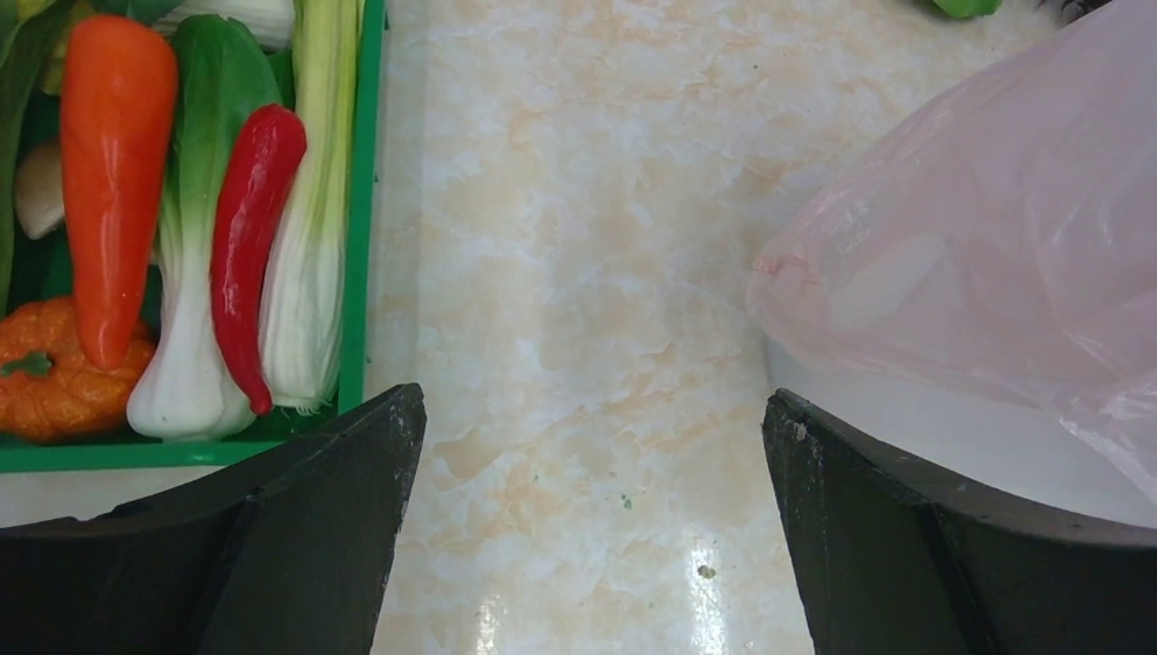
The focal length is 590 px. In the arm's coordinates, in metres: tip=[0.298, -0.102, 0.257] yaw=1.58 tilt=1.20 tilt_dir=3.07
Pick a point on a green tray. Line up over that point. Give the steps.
Green tray: at (362, 246)
Spot straight below the gripper: (510, 474)
Gap right in the picture ≈ -0.094 m
Gap up in the picture ≈ 0.120 m
Picture right, in the arm's axes = (cos(yaw), sin(yaw)) = (cos(1.58), sin(1.58)) = (-0.009, 1.000)
Picture up, in the arm's axes = (-sin(yaw), cos(yaw)) = (-1.000, -0.009)
Move = gap right × picture right + gap up × picture up = -0.094 × (-0.009, 1.000) + 0.120 × (-1.000, -0.009) = (-0.119, -0.095) m
Goal = tip + move = (0.298, -0.102) + (-0.119, -0.095) = (0.179, -0.197) m
Distance to move = √((-0.119)² + (-0.095)²) = 0.152 m
Lined up already (within 0.02 m)? 0.152 ≥ 0.02, so no
